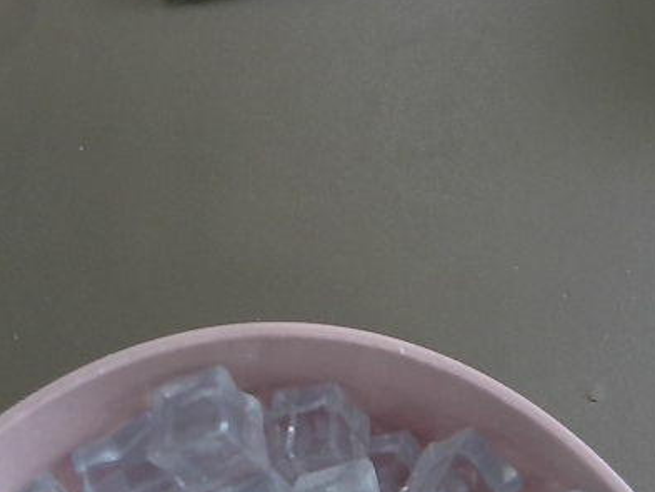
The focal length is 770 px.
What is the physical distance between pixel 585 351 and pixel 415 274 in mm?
67

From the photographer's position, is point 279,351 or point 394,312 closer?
point 279,351

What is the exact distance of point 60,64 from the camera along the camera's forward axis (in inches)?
12.23

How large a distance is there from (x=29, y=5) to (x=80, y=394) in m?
0.208

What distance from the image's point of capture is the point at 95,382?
6.98 inches

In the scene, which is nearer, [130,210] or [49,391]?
[49,391]

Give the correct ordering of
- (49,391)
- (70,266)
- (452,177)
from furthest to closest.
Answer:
(452,177) → (70,266) → (49,391)

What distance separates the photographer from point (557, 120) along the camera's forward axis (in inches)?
12.49

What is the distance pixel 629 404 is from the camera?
281 mm

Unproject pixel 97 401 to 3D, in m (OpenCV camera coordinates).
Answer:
(-0.055, 0.037, 0.184)

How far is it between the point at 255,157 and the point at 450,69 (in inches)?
3.59

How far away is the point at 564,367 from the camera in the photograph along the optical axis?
284mm

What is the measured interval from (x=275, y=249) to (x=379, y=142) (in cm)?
6.1

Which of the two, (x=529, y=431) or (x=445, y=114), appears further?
(x=445, y=114)

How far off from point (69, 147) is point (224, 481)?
0.531ft

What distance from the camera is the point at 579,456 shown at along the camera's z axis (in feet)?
0.576

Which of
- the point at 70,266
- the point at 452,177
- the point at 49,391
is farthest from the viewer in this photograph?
the point at 452,177

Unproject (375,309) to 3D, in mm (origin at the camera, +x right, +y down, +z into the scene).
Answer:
(18, 23, 286)

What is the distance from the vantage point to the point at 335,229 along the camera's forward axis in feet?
0.970

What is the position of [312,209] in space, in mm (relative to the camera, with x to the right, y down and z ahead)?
(-6, -14, 297)

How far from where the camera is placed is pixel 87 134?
0.301 meters

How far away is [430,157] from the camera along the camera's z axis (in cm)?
30.8

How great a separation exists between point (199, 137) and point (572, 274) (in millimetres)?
153
